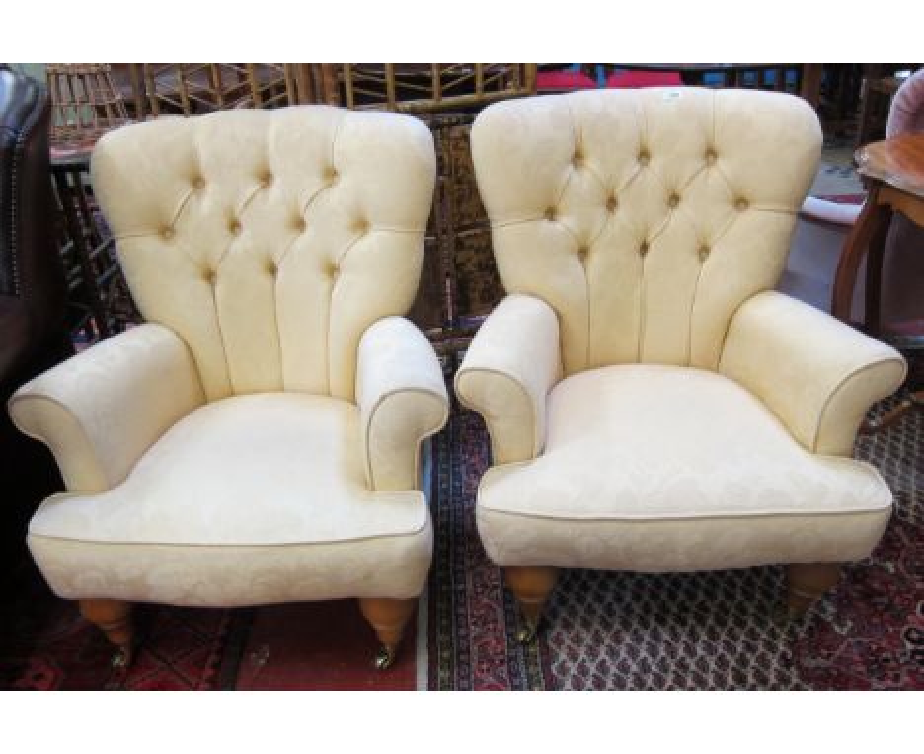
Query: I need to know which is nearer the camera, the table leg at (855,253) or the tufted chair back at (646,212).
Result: the tufted chair back
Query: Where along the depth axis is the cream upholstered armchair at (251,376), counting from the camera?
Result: 189 cm
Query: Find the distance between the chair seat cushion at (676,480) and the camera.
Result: 159 cm
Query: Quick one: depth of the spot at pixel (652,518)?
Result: 157 cm
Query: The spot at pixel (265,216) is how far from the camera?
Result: 183 cm
